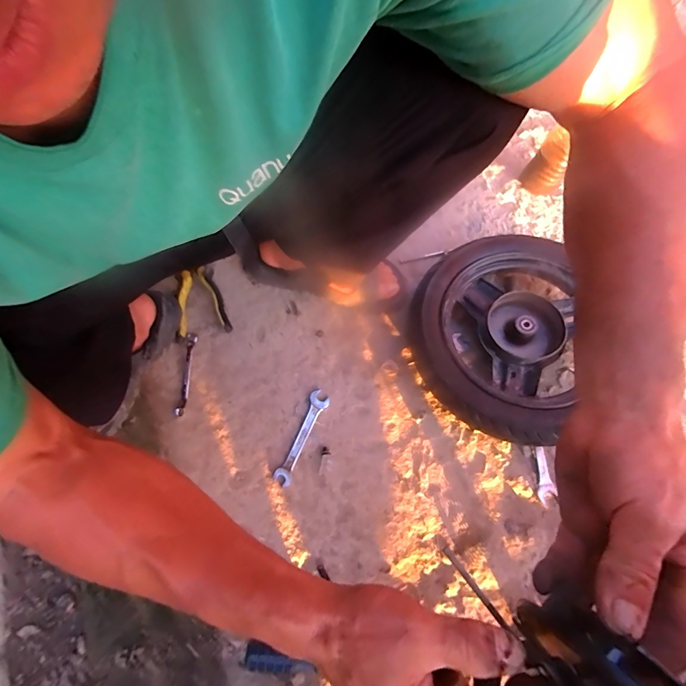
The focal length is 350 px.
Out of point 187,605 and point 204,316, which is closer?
point 187,605

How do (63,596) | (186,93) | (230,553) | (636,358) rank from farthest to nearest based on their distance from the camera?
(63,596)
(230,553)
(636,358)
(186,93)

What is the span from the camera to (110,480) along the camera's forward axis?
0.257m

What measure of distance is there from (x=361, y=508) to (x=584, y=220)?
45.2 centimetres

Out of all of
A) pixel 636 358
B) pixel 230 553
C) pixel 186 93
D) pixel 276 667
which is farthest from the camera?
pixel 276 667

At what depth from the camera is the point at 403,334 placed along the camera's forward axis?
2.073 feet

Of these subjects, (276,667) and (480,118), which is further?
(276,667)

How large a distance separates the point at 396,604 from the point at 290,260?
48.9 cm

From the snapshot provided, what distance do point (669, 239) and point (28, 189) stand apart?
37.3 cm

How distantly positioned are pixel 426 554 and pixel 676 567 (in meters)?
0.370

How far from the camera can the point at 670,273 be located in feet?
0.744

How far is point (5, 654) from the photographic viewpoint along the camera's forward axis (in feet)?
1.471

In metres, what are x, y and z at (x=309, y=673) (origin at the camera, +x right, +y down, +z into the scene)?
(-0.043, 0.424, 0.455)

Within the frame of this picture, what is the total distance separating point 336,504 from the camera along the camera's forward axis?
526mm

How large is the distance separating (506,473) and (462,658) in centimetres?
41.9

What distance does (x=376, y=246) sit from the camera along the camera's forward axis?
0.481m

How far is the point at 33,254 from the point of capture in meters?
0.217

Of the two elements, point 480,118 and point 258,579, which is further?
point 480,118

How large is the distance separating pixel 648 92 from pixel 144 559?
1.481ft

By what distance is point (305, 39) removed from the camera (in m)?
0.185

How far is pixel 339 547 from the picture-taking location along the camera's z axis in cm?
50.0

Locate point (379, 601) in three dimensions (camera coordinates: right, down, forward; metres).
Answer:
(0.022, 0.157, 0.215)

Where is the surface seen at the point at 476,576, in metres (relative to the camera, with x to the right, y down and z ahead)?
(0.188, 0.328, 0.496)
